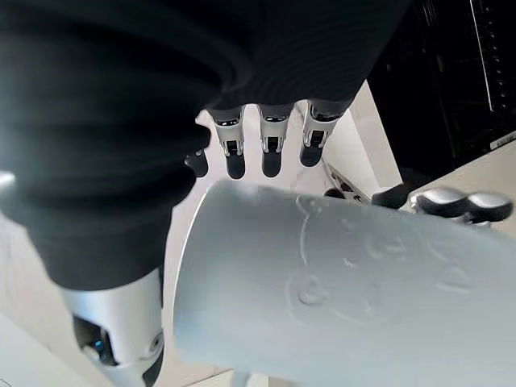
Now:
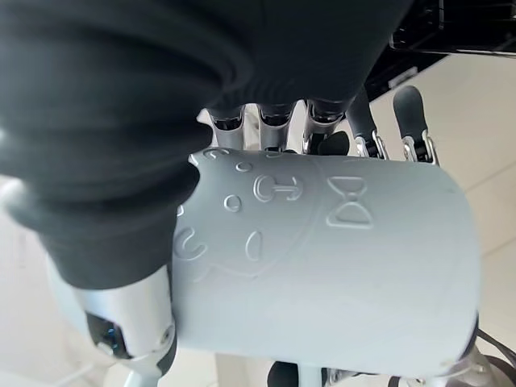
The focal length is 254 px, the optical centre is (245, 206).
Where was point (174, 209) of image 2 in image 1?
on the gripper
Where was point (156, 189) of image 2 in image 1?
on the gripper
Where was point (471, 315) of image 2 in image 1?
out of view
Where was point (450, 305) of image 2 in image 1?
out of view
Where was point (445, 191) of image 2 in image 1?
out of view
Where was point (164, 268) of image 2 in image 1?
on the gripper
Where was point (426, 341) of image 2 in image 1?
out of view
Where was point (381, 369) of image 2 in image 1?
out of view
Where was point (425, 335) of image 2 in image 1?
out of view
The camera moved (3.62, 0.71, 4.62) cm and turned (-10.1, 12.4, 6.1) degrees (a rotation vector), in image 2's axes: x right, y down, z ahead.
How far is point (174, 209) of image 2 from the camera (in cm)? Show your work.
Match in image 1: it moves with the camera, so can't triangulate
Depth ≈ 6.8 cm
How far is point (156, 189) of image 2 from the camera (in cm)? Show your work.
Match in image 1: it moves with the camera, so can't triangulate
Depth ≈ 6.1 cm
